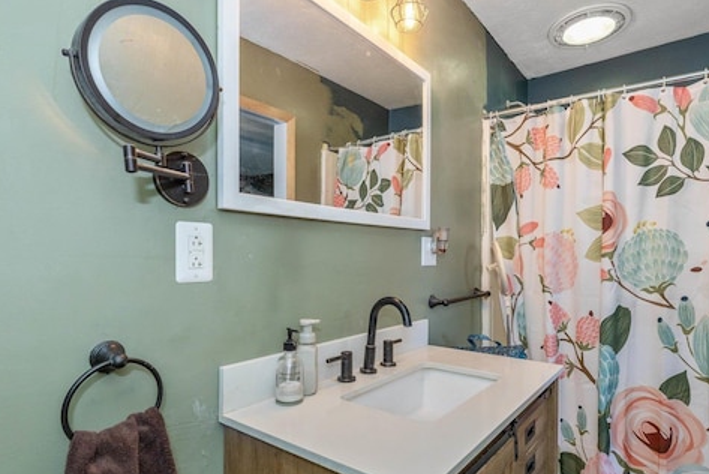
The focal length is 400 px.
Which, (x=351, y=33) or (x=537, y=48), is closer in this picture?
(x=351, y=33)

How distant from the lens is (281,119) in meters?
1.05

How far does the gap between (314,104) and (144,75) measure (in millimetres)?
489

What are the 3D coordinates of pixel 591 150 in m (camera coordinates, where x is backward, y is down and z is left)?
(-1.71, -0.37, -1.03)

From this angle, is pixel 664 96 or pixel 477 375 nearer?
pixel 477 375

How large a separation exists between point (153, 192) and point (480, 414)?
2.72ft

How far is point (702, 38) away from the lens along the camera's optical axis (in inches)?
81.8

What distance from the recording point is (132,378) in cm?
77

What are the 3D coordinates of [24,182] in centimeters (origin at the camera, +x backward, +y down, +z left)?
(-66, -8, 52)

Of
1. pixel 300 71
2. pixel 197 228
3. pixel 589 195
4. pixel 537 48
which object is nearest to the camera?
pixel 197 228

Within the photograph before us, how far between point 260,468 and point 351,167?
845mm

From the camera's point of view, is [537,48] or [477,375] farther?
[537,48]

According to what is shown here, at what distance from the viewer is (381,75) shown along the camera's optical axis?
1.38m

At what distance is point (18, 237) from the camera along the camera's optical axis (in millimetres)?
650

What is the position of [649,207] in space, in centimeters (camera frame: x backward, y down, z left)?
(-159, -12, -120)

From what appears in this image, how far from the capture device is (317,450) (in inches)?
28.2

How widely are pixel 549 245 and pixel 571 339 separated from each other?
1.40 feet

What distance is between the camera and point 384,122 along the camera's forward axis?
143 cm

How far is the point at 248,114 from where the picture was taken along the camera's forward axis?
0.96 metres

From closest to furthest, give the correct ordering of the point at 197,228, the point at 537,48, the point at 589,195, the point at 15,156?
the point at 15,156
the point at 197,228
the point at 589,195
the point at 537,48

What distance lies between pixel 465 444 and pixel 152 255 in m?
0.70

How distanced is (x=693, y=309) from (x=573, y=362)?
1.62ft

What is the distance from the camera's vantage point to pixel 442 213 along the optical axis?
169 cm
